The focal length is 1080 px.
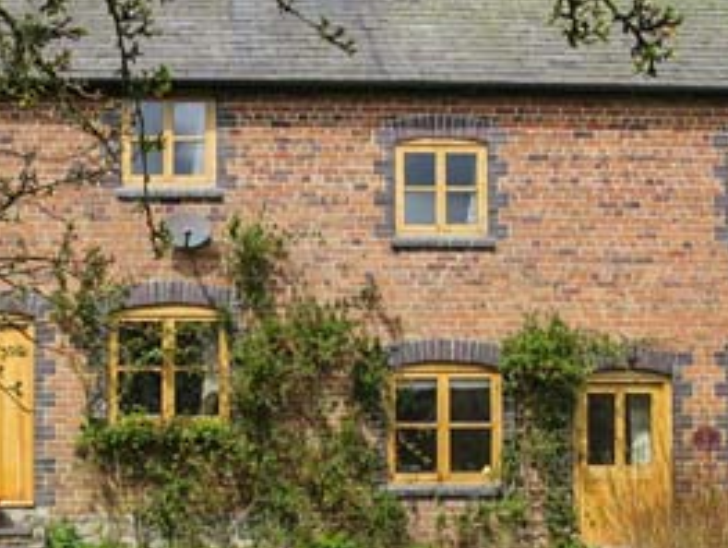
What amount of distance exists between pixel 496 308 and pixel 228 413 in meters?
3.71

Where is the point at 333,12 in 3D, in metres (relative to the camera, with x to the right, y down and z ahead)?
(-0.47, -3.58, 15.43)

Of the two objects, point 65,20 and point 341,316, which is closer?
point 65,20

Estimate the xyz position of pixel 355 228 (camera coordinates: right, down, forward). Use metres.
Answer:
(-0.14, -0.57, 14.04)

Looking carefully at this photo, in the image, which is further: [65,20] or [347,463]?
[347,463]

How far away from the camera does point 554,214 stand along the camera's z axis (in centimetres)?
1470

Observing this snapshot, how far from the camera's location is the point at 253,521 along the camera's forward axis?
12971mm

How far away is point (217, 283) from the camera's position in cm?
1352

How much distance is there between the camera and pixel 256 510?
13.0 m

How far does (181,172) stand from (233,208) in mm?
833

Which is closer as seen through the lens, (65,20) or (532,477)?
(65,20)

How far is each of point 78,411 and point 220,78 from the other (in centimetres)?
451

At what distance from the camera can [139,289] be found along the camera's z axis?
43.5ft

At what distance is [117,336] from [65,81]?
9.47 meters

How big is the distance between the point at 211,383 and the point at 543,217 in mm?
4816

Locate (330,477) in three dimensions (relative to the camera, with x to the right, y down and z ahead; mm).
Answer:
(-402, 2468, 13053)

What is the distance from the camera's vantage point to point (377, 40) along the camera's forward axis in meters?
15.0

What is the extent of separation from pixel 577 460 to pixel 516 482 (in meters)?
0.94

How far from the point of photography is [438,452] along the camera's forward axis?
541 inches

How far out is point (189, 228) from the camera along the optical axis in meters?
13.5

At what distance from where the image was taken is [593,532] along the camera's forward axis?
14289 mm
